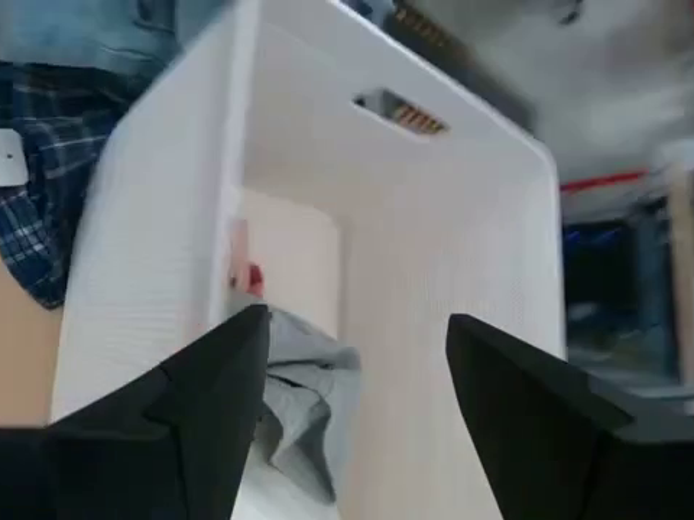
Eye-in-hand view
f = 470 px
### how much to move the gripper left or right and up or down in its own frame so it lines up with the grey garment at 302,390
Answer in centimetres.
left: 1.9cm; down: 17.4cm

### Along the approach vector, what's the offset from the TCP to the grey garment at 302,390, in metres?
0.220m

